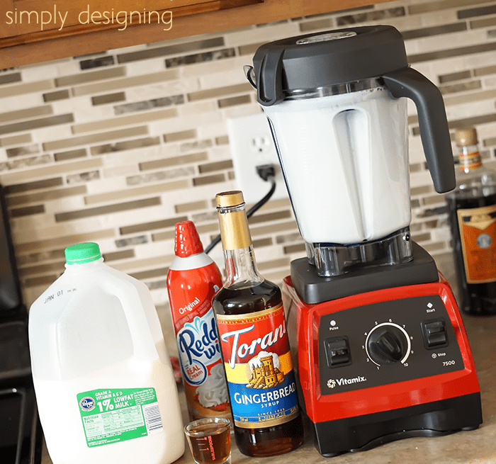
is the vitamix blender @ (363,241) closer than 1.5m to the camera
Yes.
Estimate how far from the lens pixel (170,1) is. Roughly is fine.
~102cm.
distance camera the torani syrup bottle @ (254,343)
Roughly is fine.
~96cm.
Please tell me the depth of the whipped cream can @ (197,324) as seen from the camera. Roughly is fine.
~103cm.
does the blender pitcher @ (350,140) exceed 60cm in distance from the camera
Yes.
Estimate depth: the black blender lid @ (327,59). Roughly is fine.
~90cm.
